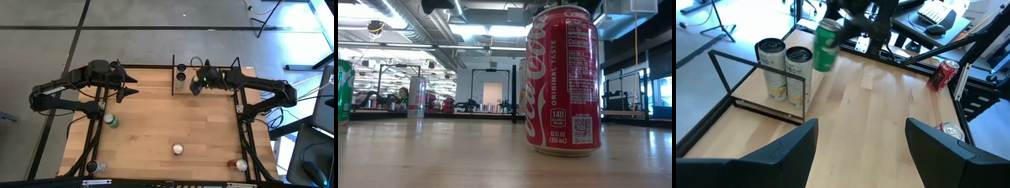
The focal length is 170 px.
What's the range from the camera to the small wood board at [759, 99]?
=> 44.0 cm
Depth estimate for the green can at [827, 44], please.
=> 38.8 cm
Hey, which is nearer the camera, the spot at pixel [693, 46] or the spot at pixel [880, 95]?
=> The spot at pixel [880, 95]
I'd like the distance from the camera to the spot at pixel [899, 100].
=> 61.1 cm
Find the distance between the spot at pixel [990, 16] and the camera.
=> 277.0 cm
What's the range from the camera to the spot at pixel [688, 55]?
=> 167.7 cm
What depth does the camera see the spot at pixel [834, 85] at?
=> 59.7 cm
